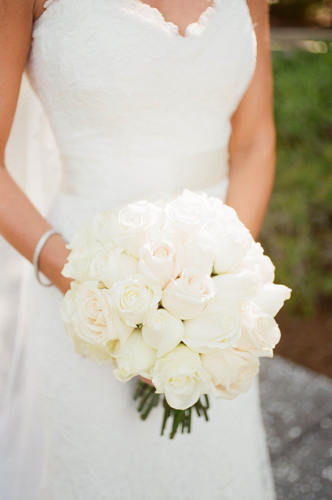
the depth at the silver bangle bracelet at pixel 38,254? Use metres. The depth is 0.889 m.
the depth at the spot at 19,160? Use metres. The depth is 1.059 m.
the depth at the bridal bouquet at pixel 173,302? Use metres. The depth is 0.753 m.
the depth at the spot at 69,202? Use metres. The depth is 0.987 m.
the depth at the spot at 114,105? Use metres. The depth is 0.913 m.
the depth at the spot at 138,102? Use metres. The depth is 0.915 m.
